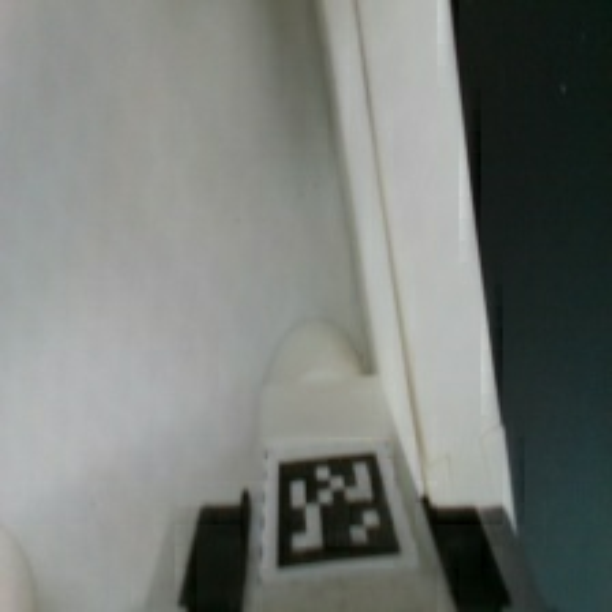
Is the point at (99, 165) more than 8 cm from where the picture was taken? Yes
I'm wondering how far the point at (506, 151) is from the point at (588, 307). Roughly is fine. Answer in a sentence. The distance is about 4 cm.
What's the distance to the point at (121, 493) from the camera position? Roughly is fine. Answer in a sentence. The camera is 14 cm from the point at (121, 493).
